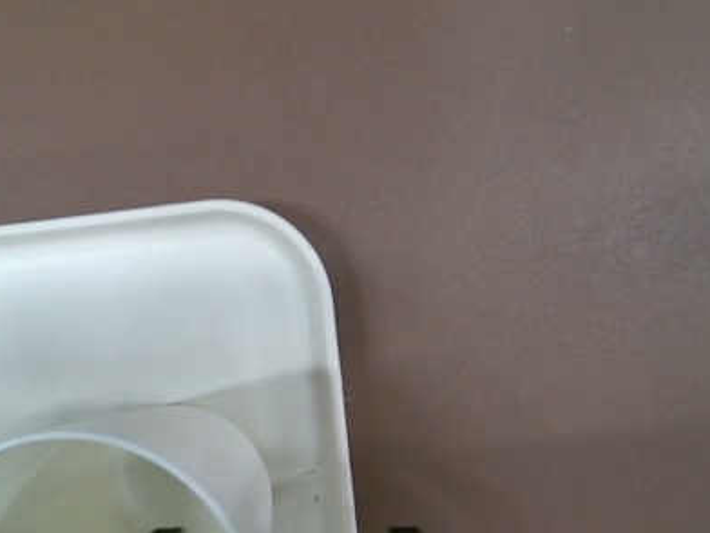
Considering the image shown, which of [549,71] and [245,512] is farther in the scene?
[549,71]

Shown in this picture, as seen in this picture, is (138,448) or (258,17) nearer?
(138,448)

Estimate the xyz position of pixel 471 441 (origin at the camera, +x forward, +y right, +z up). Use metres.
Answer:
(0.214, 0.036, -0.054)

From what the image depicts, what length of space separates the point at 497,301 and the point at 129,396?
0.117 meters

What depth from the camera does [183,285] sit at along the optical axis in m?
0.213

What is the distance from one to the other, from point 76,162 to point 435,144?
112 millimetres

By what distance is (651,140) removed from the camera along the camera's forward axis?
0.214m

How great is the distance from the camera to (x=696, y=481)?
212 millimetres

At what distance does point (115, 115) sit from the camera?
0.219m

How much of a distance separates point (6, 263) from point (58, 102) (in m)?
0.053

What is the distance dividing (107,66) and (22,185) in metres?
0.046

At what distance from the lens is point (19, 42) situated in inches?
8.69

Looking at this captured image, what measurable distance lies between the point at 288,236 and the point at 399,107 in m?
0.052

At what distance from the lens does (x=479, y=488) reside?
214 mm

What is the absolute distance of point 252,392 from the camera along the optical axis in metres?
0.212

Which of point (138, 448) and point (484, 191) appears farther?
point (484, 191)

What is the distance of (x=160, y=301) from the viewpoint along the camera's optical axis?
0.700 ft

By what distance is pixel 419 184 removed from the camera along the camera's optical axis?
0.708ft

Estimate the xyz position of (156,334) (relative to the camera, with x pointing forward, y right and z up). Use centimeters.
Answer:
(21.4, -6.1, -2.1)

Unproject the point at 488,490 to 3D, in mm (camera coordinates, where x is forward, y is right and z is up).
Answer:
(214, 41, -69)

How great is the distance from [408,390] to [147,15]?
142 mm
